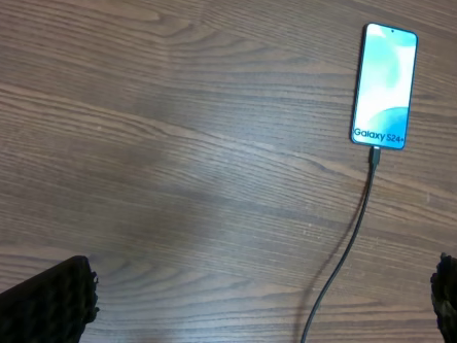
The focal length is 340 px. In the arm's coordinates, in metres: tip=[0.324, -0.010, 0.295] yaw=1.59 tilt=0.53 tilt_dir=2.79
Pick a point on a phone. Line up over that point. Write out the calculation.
Phone: pixel (388, 59)
Spot straight below the gripper: (200, 196)
Gap right in the picture ≈ 0.236 m
Gap up in the picture ≈ 0.175 m
Picture right, in the arm's axes = (cos(yaw), sin(yaw)) = (cos(1.59), sin(1.59)) = (-0.019, 1.000)
Picture up, in the arm's axes = (-sin(yaw), cos(yaw)) = (-1.000, -0.019)
Move = gap right * picture right + gap up * picture up = 0.236 * (-0.019, 1.000) + 0.175 * (-1.000, -0.019) = (-0.179, 0.233) m
Goal = tip + move = (0.324, -0.010) + (-0.179, 0.233) = (0.145, 0.223) m
Distance to move = sqrt((-0.179)^2 + 0.233^2) = 0.294 m
Lined up before moving (within 0.02 m)? 0.294 >= 0.02, so no
